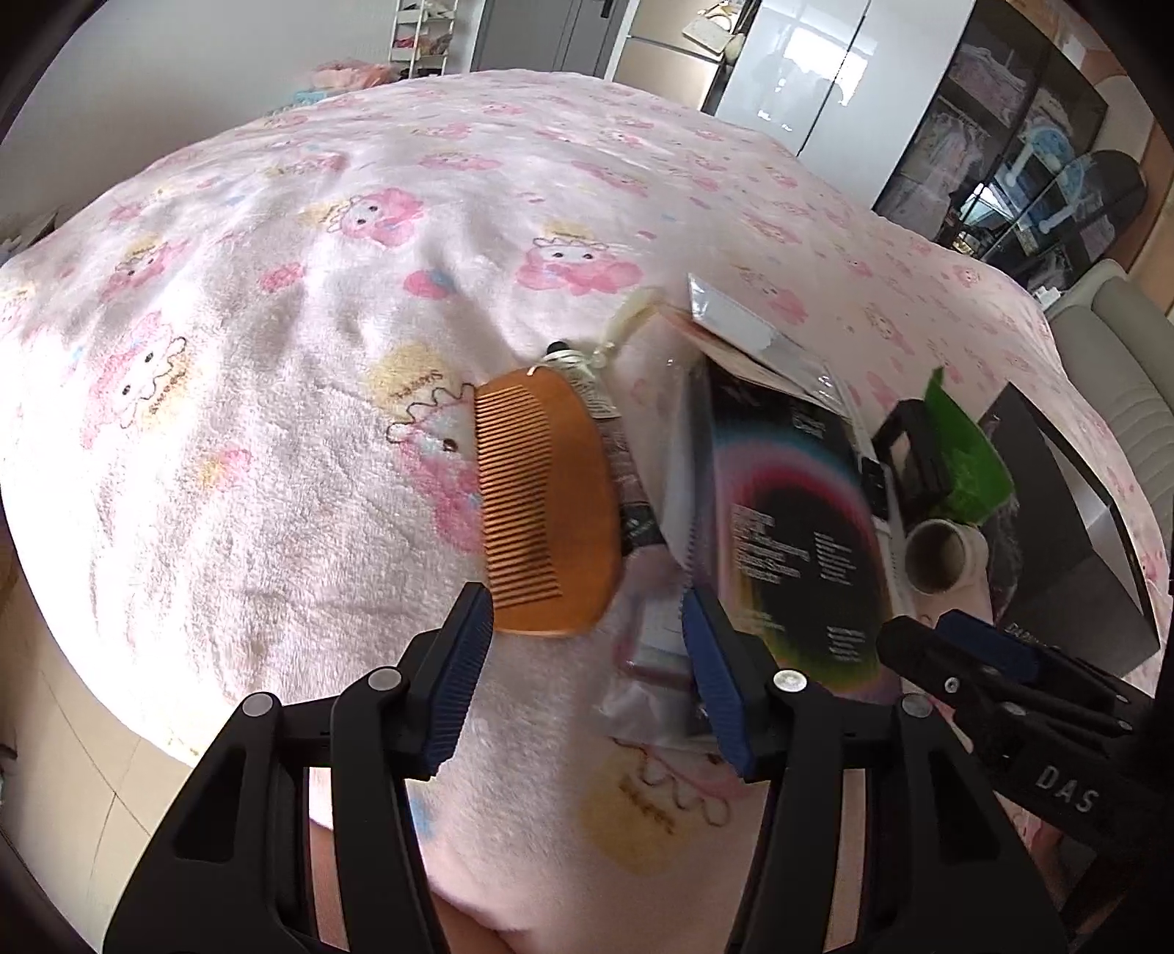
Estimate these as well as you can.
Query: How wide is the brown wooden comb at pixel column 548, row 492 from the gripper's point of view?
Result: Roughly 50 mm.
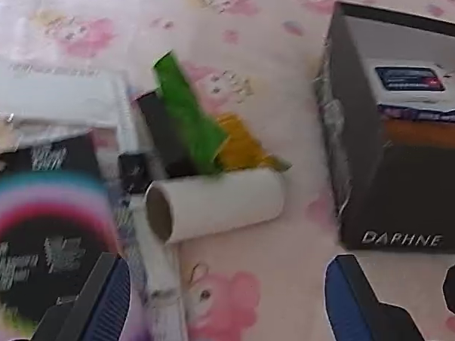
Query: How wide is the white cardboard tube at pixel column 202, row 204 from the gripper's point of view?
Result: Roughly 39 mm.
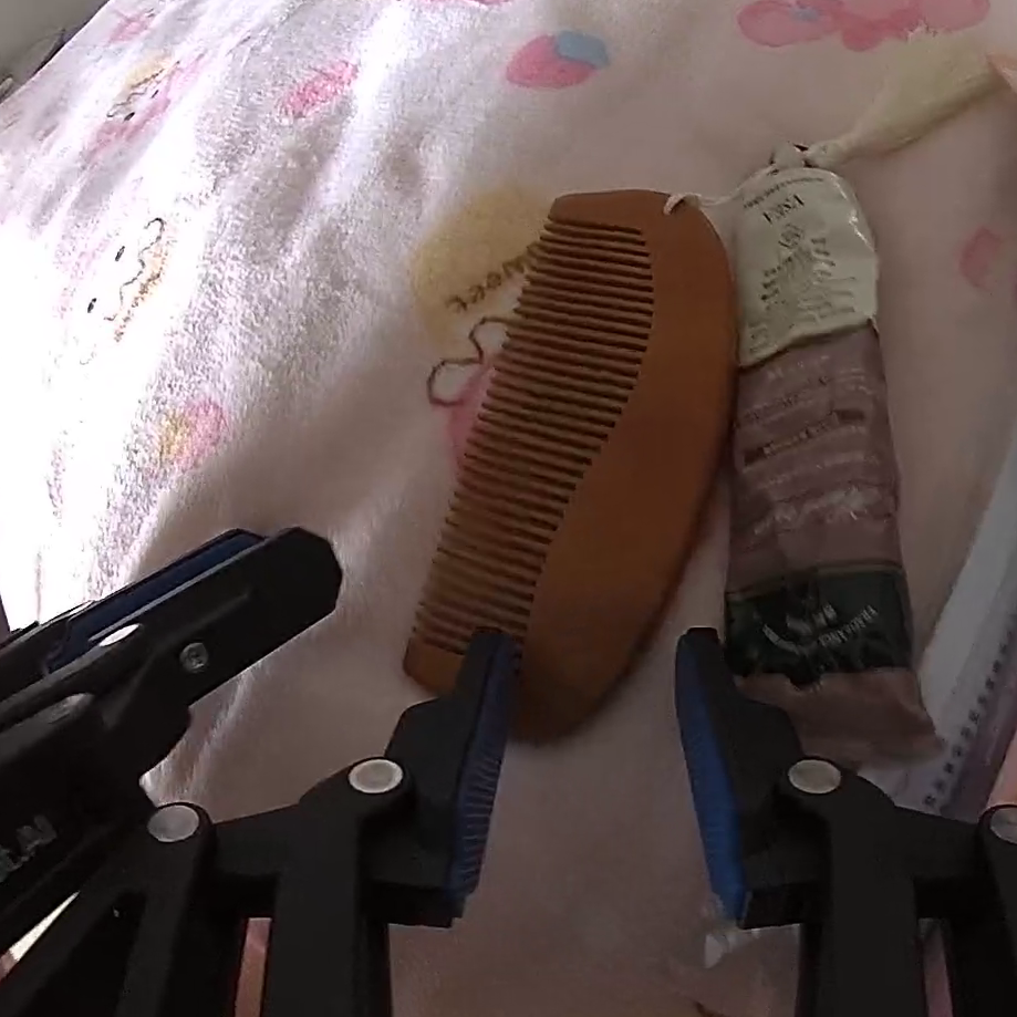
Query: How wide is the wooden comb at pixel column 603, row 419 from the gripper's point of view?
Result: Roughly 48 mm.
